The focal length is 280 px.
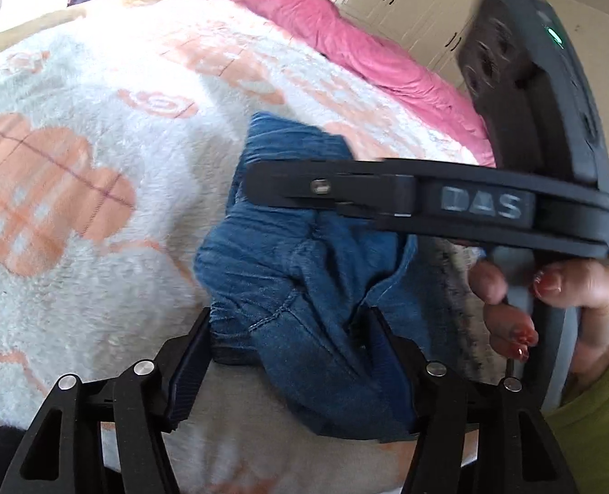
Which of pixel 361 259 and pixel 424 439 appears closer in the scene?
pixel 424 439

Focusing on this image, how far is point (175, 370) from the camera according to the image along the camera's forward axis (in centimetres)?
7.0

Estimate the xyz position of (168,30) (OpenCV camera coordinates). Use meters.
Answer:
(-0.194, -0.319, 0.282)

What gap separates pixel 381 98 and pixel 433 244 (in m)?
0.54

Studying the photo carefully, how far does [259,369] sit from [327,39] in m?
0.82

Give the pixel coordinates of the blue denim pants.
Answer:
[317,283]

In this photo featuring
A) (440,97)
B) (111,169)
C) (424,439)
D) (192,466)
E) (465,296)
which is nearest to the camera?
(424,439)

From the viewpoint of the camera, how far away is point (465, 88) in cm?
235.2

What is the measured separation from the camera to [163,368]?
0.07 meters

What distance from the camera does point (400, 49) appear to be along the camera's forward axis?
1.16 metres

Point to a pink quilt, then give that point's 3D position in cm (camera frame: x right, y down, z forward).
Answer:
(335, 29), at (9.8, -61.5, 61.4)

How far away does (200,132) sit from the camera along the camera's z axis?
18.0 centimetres

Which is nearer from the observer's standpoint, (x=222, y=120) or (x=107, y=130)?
(x=107, y=130)

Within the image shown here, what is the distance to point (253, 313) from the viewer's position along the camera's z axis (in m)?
0.10

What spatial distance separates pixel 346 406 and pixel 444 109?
1003 millimetres

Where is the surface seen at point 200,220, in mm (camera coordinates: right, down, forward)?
(-53, -14, 136)

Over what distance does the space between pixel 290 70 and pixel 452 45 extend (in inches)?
111.88

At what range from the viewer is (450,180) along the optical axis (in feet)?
0.18

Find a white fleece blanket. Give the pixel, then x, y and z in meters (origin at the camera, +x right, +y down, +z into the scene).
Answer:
[76,92], at (-0.173, -0.120, 0.136)

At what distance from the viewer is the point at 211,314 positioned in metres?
0.10
